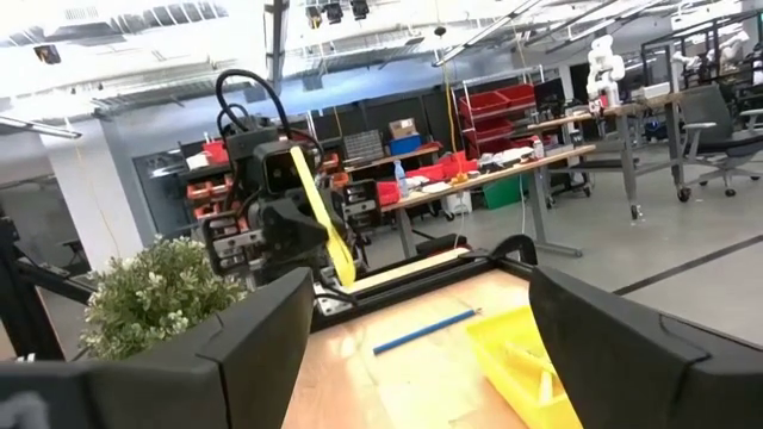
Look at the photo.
The bushy green potted plant within 26 cm of the fingers' ends?
(1) Yes
(2) No
Answer: 2
